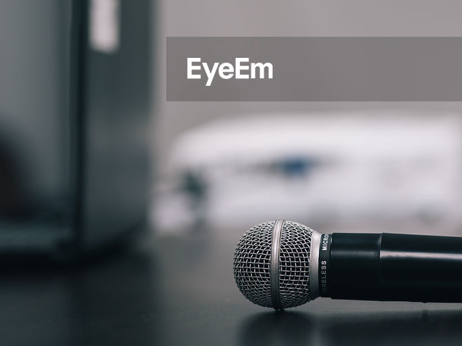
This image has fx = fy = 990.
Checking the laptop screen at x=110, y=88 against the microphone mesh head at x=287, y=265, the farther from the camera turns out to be the laptop screen.
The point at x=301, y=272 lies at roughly 53.9 centimeters from the camera.
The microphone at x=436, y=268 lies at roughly 53.1 centimeters from the camera.
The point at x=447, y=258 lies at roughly 53.3 centimeters from the camera.
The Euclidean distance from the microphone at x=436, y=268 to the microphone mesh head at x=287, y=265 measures 8.0 centimeters.
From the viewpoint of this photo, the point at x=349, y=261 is 53.4 centimeters away.
